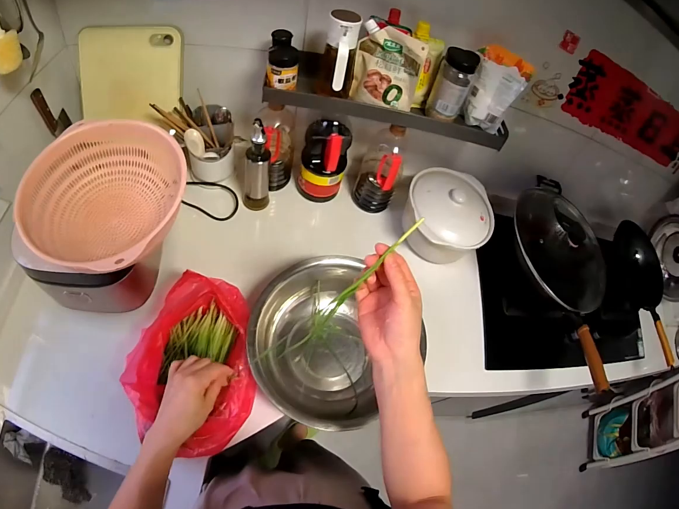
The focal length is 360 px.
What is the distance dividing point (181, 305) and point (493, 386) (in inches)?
26.95

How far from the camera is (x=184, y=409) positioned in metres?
0.391

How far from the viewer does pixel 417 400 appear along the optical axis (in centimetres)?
38.8

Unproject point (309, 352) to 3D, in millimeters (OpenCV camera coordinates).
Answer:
(-52, 192, 692)

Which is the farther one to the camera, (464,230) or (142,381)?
(464,230)

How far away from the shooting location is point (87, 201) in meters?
0.469

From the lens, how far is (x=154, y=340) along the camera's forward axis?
59.4 centimetres

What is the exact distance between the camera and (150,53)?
588 mm

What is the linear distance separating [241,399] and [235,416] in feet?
0.128

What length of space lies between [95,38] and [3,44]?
27.6 cm

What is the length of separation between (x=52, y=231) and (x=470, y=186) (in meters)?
0.857

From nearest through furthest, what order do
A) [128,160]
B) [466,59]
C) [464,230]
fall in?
[128,160]
[466,59]
[464,230]

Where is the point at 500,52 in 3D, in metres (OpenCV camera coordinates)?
(0.338, -0.366, 0.574)

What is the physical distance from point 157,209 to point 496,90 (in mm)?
664

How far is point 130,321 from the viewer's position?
623mm

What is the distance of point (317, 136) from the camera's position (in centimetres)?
73.5

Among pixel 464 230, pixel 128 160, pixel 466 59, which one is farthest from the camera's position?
pixel 464 230

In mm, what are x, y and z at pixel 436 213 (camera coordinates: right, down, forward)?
(208, -81, 744)

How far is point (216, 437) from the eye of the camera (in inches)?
19.25

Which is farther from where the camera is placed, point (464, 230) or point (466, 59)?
point (464, 230)

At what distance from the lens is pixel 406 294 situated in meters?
0.397

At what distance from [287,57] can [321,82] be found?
8.4 cm
